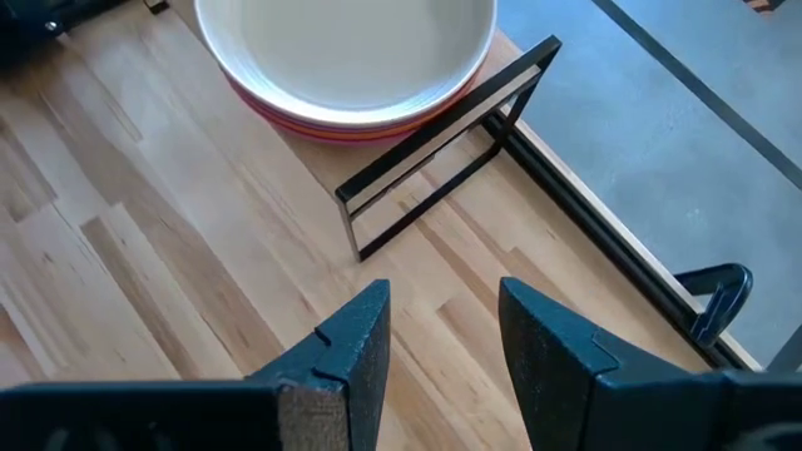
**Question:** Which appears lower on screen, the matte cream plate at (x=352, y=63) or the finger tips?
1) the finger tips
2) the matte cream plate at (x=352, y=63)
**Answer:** 1) the finger tips

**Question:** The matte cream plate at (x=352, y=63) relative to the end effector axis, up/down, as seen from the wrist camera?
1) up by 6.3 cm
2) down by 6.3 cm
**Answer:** 1) up by 6.3 cm

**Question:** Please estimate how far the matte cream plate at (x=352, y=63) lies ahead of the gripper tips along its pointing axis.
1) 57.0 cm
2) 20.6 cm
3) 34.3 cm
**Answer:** 2) 20.6 cm

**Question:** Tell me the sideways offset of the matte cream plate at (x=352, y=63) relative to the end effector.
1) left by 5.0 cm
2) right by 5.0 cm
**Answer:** 1) left by 5.0 cm

